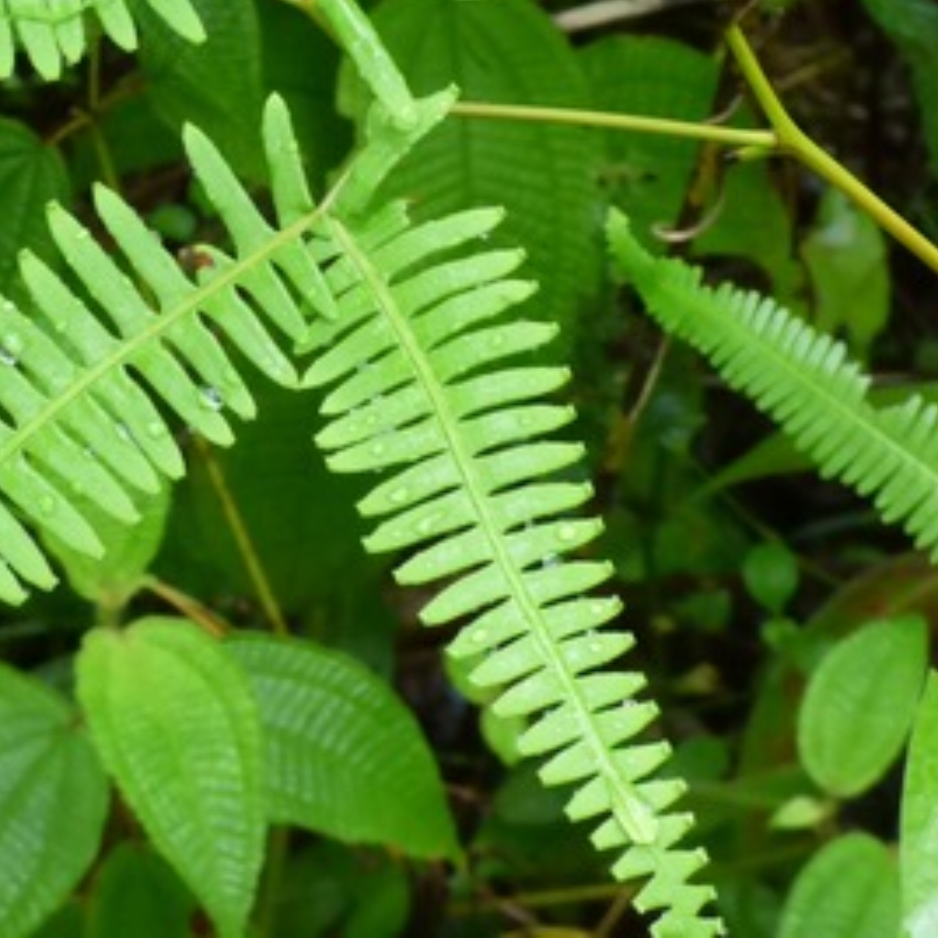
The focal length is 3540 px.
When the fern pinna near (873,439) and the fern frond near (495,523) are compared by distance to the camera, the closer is the fern frond.
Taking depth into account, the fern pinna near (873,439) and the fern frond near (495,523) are 222 mm apart.
